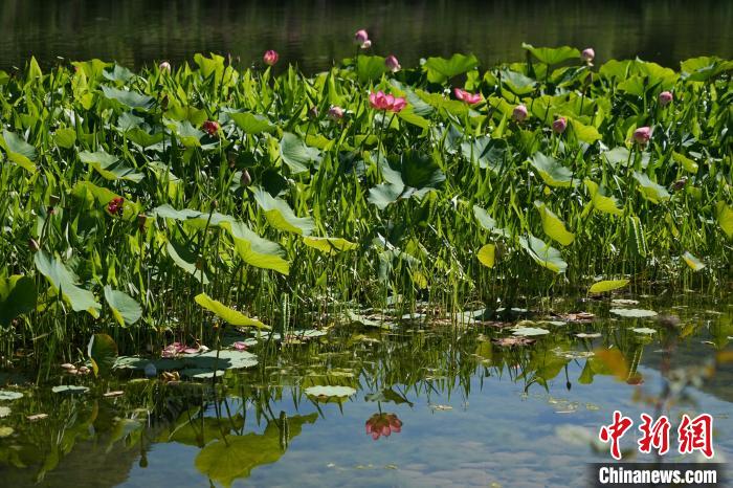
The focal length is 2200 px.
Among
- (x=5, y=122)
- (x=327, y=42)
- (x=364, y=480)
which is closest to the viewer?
(x=364, y=480)

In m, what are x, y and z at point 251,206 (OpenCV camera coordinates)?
(-0.34, -0.11, 6.48)

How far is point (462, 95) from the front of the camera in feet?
25.3

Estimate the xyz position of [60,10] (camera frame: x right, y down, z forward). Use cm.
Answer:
(-474, -360, 3409)

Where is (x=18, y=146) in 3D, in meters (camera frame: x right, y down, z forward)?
(-0.98, -0.27, 6.18)

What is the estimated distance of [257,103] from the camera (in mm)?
8094

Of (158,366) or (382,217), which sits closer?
(158,366)

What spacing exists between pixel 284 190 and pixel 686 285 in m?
1.23

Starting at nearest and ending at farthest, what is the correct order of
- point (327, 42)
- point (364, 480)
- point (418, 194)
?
point (364, 480) < point (418, 194) < point (327, 42)

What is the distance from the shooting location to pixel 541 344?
5.55 meters

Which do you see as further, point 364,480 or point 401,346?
point 401,346

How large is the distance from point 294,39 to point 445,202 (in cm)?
1860

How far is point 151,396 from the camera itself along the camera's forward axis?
4.77 m

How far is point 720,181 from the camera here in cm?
714

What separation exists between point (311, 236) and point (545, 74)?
3.66 meters

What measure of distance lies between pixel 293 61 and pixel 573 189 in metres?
12.6

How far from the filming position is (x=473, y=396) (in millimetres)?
4809

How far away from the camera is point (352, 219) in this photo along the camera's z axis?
6.28 m

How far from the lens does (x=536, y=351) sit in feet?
17.9

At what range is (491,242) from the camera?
648cm

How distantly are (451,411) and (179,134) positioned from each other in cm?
229

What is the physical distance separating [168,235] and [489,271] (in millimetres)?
1013

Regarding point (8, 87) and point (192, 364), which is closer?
point (192, 364)
